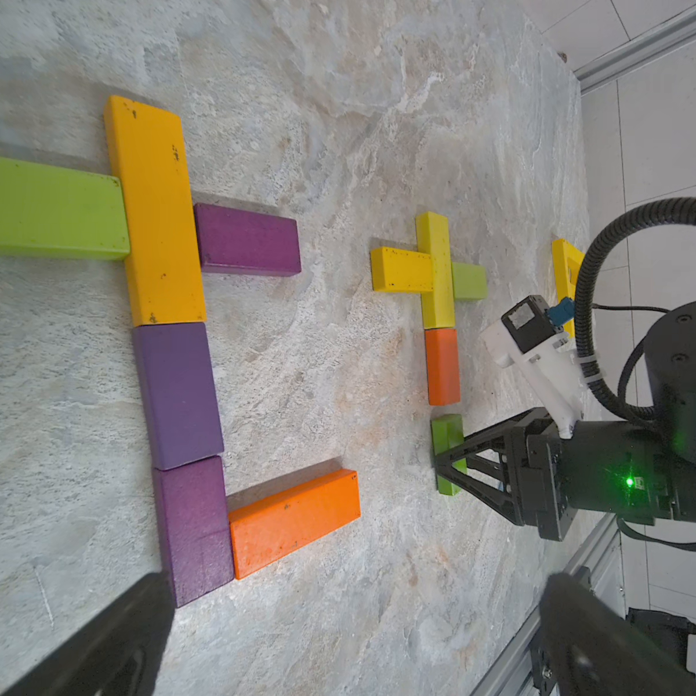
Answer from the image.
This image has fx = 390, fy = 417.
Planning a pinch grasp on the foot block at pixel x=291, y=518: how wide is it? [millimetres] No need to be exact. Spell it out.
thirty-two millimetres
camera to the foot block at pixel x=291, y=518 distance pls
[millimetres] No need to be exact. Spell it out.
two hundred fourteen millimetres
i need the depth for the yellow-orange block at pixel x=144, y=129
[millimetres] No need to be exact. Spell it out.
one hundred sixty-seven millimetres
